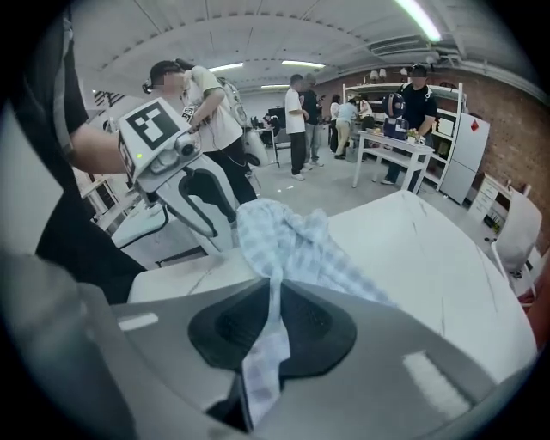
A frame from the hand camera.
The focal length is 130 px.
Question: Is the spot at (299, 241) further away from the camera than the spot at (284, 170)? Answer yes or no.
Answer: No.

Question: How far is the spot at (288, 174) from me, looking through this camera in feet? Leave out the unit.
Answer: 7.8

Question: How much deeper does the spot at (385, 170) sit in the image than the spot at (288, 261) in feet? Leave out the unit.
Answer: 6.6

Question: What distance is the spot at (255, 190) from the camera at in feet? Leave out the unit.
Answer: 6.7

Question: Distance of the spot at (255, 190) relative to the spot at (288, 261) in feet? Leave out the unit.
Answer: 6.5

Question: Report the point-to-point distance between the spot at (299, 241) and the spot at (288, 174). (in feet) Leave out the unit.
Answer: 7.6

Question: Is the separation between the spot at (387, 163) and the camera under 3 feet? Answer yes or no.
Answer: No.

